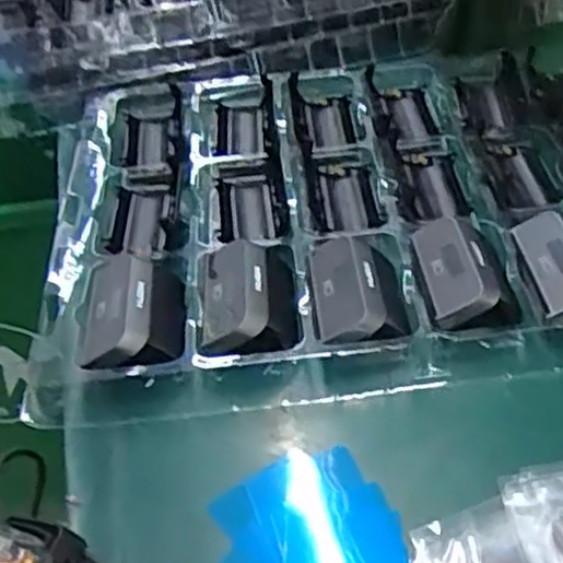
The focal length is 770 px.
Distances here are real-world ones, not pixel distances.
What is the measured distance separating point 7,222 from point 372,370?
565 mm

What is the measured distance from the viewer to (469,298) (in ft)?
1.26

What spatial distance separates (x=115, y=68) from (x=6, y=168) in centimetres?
53.9

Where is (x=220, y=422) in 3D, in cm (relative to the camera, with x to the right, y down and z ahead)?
(-3.0, 6.9, 37.7)

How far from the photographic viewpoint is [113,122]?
1.924 feet

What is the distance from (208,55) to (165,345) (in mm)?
308

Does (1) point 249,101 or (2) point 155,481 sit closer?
(2) point 155,481

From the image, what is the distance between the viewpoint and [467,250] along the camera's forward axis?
1.342 feet

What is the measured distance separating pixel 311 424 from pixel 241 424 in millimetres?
34

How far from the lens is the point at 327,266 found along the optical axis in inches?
16.41

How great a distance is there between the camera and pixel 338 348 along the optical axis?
1.226 feet

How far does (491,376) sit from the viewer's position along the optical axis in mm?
380

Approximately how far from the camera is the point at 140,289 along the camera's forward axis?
0.41m

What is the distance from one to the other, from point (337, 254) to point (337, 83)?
0.705ft

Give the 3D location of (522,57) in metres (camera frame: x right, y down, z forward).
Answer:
(0.176, -0.163, 0.565)

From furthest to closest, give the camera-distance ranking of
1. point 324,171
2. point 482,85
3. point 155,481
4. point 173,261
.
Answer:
point 482,85, point 324,171, point 173,261, point 155,481

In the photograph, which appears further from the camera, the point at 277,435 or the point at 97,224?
the point at 97,224

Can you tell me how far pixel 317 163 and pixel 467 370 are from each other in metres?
0.19

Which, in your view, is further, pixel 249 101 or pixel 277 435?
pixel 249 101

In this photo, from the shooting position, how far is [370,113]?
56.3 cm

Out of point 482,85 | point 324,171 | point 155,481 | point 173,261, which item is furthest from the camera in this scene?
point 482,85

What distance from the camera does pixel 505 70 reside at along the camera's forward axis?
57.2 cm

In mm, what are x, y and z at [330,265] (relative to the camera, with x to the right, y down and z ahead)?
(27, -8, 416)
